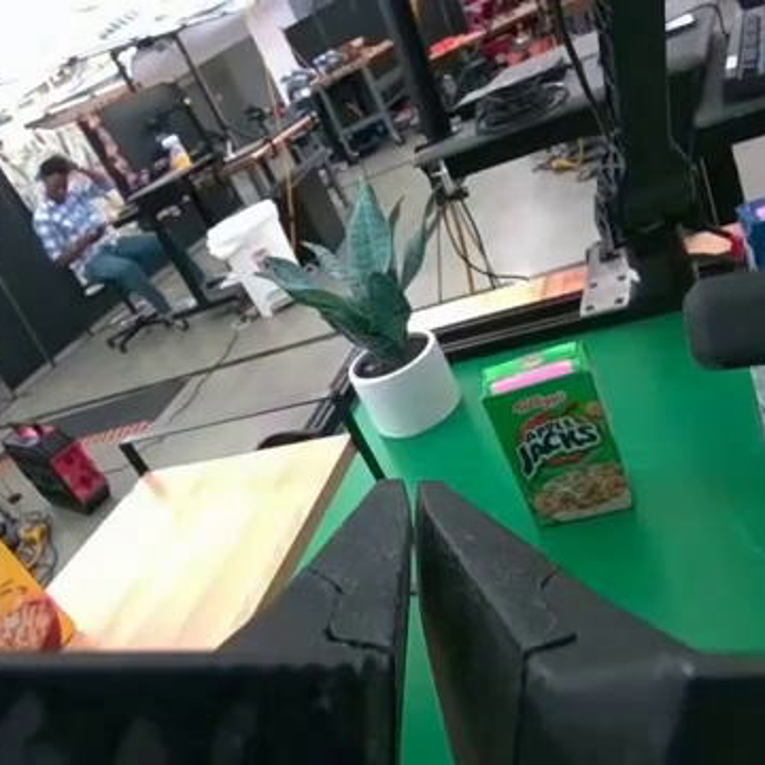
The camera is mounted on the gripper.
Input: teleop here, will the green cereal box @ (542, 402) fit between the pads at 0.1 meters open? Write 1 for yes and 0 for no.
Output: 1
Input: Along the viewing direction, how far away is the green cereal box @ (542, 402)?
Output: About 0.459 meters.
